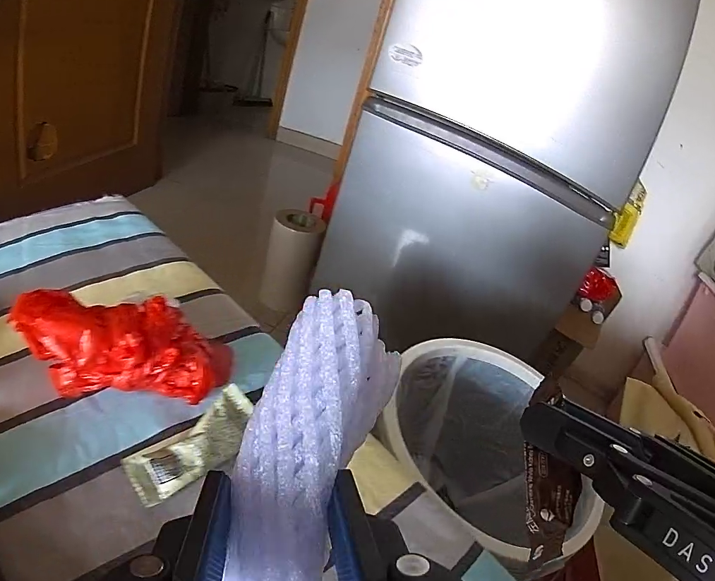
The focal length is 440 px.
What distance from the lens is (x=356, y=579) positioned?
0.223 ft

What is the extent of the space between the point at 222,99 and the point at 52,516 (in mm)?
3354

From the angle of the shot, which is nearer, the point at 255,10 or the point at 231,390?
the point at 231,390

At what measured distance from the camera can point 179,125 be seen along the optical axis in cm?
242.2

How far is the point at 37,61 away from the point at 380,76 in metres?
0.926

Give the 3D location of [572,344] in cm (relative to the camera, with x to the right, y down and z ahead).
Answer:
(60.9, 12.4, 110.7)

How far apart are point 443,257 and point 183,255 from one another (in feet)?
1.733

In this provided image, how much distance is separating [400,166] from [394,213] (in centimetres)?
8.9

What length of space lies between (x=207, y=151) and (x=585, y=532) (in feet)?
7.377

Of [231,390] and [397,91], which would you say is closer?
[231,390]

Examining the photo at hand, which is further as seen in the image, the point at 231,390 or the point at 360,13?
the point at 360,13

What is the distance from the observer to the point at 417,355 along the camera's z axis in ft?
1.315

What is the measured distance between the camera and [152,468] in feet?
0.570

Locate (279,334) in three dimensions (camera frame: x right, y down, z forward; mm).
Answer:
(-193, 110, 1064)

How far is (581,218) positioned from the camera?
0.665 m

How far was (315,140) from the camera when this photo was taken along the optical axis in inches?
99.21

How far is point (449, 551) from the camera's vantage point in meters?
0.201

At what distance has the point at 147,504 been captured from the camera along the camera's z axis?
16.8 centimetres

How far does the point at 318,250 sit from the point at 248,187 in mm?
899

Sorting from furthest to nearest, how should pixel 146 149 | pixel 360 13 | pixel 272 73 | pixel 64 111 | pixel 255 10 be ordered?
pixel 272 73
pixel 255 10
pixel 360 13
pixel 146 149
pixel 64 111

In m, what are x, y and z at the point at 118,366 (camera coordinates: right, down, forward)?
(-0.118, 0.035, 0.189)

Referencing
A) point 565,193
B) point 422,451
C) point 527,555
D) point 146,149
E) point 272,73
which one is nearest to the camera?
point 527,555

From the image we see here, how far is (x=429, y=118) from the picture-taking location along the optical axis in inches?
27.63
